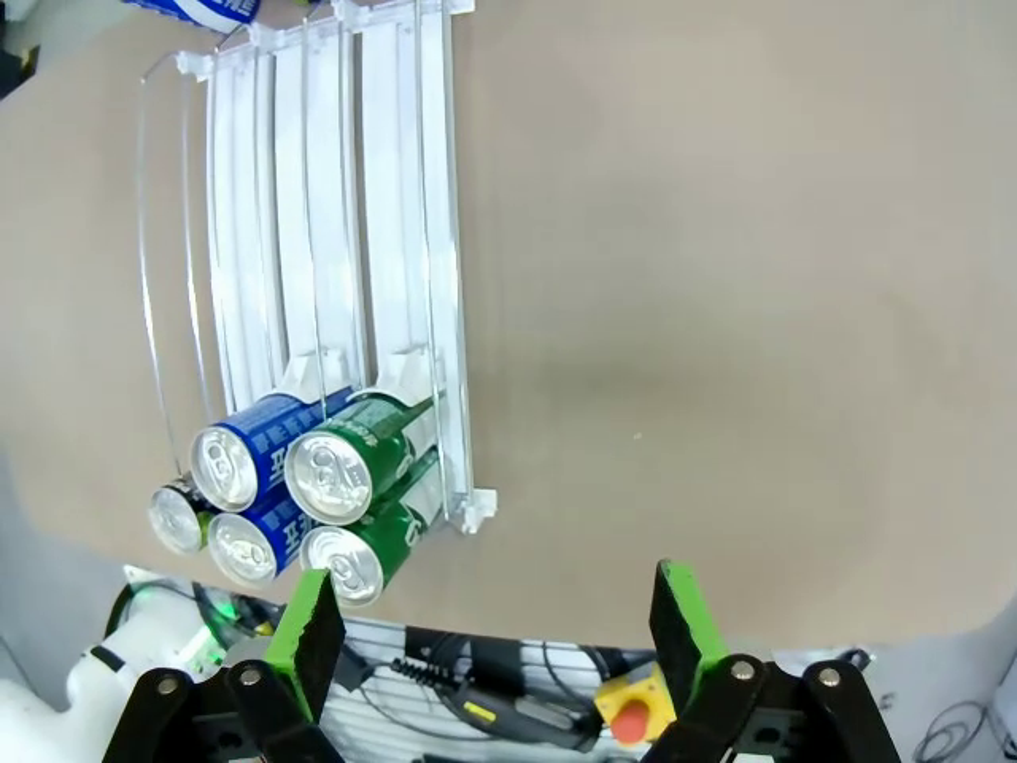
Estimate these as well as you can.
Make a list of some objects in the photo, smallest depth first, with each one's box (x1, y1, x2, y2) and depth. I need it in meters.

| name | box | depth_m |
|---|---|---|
| green soda can | [284, 391, 437, 526] | 0.282 |
| green soda can | [300, 450, 443, 607] | 0.293 |
| blue soda can | [191, 386, 351, 512] | 0.298 |
| blue soda can | [208, 486, 315, 588] | 0.312 |

